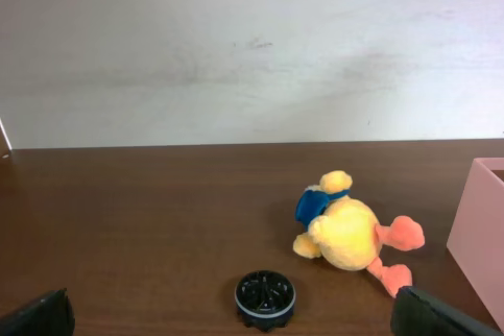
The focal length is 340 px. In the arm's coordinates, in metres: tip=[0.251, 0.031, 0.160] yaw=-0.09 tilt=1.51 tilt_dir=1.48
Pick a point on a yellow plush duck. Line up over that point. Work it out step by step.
Yellow plush duck: pixel (345, 236)
Where the gripper would land: below the picture
Gap right in the picture ≈ 0.092 m
Gap up in the picture ≈ 0.177 m
Picture right, in the arm's axes = (cos(yaw), sin(yaw)) = (cos(-0.09), sin(-0.09)) = (0.996, -0.090)
Picture up, in the arm's axes = (-sin(yaw), cos(yaw)) = (0.090, 0.996)
Move = gap right × picture right + gap up × picture up = 0.092 × (0.996, -0.090) + 0.177 × (0.090, 0.996) = (0.108, 0.168) m
Target = tip + move = (0.251, 0.031) + (0.108, 0.168) = (0.359, 0.199) m
Length of the move = √(0.108² + 0.168²) = 0.200 m
Lined up already (within 0.02 m)? 0.200 ≥ 0.02, so no
